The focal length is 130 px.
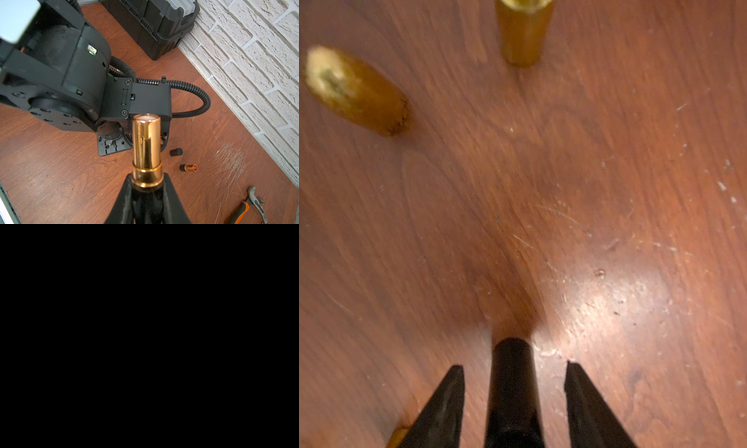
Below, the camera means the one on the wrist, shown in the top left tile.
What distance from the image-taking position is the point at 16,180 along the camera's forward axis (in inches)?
10.88

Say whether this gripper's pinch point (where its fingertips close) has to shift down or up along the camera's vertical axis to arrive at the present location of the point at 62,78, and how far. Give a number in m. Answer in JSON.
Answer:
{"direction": "up", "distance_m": 0.071}

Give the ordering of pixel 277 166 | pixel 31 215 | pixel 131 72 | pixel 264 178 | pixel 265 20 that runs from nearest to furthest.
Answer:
1. pixel 131 72
2. pixel 31 215
3. pixel 265 20
4. pixel 264 178
5. pixel 277 166

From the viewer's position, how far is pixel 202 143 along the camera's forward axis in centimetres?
45.2

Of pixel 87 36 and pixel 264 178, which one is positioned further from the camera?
pixel 264 178

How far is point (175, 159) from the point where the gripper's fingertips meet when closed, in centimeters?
33.0

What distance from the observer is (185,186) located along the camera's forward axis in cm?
38.2

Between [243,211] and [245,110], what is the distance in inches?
13.98

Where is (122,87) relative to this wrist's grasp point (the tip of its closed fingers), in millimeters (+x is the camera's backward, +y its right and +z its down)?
(-37, -30, -74)

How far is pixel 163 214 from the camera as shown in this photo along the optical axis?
7.5cm

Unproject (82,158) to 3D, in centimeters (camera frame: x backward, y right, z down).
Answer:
(-32.7, -17.4, 11.1)

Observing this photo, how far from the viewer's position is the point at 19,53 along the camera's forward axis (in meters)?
0.072

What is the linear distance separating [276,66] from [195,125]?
0.313 metres

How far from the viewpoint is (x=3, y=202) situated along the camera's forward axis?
26.0 centimetres

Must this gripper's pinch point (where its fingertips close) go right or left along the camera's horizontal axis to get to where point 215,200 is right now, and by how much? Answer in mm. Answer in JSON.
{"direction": "right", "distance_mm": 204}

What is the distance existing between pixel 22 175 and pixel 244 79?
2.402 ft

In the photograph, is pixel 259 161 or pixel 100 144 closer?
pixel 100 144

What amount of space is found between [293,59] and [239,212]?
46.0 centimetres

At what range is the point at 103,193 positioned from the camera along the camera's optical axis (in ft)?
1.037

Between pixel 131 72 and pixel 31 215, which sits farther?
pixel 31 215

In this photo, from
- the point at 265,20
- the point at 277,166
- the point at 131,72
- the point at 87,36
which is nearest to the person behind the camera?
the point at 87,36

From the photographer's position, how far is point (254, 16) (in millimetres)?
389

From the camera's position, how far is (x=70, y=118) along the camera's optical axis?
10.6cm

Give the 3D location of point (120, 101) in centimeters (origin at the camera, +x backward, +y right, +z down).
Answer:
(-12.8, -3.0, -1.0)

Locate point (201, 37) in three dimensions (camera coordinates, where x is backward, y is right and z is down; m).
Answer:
(-0.533, 0.224, -0.299)

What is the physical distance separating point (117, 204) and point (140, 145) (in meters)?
0.031

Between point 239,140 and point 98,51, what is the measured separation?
0.591m
